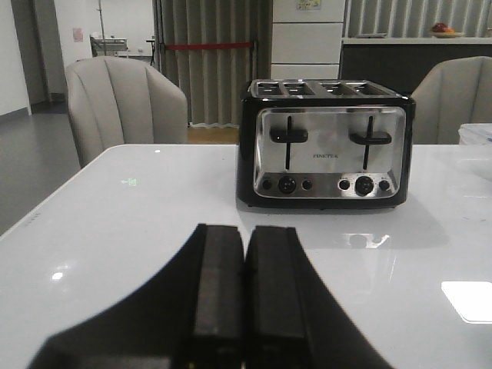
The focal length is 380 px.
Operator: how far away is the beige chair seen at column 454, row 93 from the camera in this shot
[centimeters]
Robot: 159.9
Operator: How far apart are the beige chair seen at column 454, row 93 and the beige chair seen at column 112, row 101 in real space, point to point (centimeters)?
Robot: 139.5
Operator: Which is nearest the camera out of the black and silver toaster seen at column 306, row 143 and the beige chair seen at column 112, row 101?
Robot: black and silver toaster
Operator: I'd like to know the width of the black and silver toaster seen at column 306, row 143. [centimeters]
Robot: 24.7
